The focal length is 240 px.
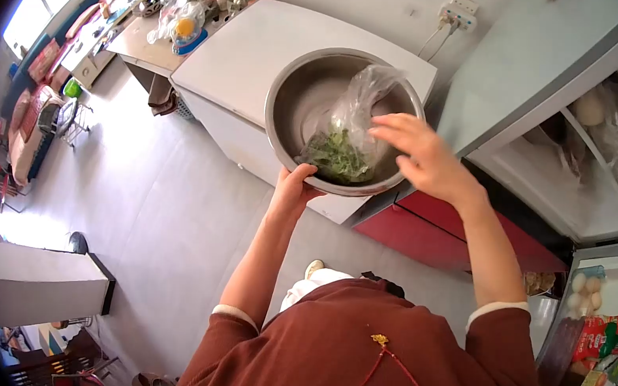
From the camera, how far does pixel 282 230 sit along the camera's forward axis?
15.87 inches

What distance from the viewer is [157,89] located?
3.771ft

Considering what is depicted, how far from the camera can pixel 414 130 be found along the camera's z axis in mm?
283

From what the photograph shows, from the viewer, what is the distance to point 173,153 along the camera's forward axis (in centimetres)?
149.3

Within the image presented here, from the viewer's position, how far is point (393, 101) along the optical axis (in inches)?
21.55

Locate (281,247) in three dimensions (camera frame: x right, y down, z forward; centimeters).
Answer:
(-4.8, 9.1, 40.6)

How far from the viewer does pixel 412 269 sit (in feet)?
4.986

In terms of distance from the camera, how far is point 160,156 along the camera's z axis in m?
1.496

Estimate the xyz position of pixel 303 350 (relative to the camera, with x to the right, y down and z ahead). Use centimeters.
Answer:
(-1.0, 14.7, 19.5)

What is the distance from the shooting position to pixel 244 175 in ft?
4.774

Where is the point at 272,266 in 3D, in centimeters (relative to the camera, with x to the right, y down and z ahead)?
(-6.3, 12.4, 39.9)

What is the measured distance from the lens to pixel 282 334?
9.32 inches
